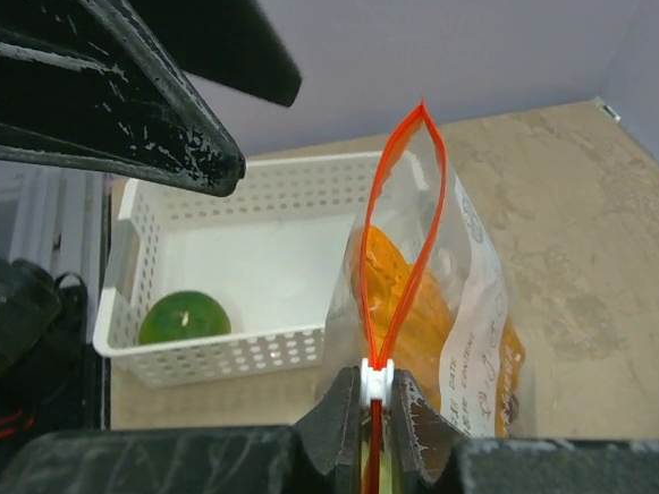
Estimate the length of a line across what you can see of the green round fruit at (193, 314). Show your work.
Real size ≈ 6.8 cm
Opposite edges: (143, 321), (224, 310)
Size in pixels = √((224 − 143)² + (321 − 310)²) = 82 px
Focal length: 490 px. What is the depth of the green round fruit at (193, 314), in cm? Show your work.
Distance = focal length × real size ÷ size in pixels = 490 × 6.8 ÷ 82 = 40.6 cm
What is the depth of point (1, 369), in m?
0.34
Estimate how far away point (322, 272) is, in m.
0.53
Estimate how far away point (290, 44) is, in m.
0.59
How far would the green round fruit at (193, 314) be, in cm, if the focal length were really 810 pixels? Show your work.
Distance = focal length × real size ÷ size in pixels = 810 × 6.8 ÷ 82 = 67.2 cm
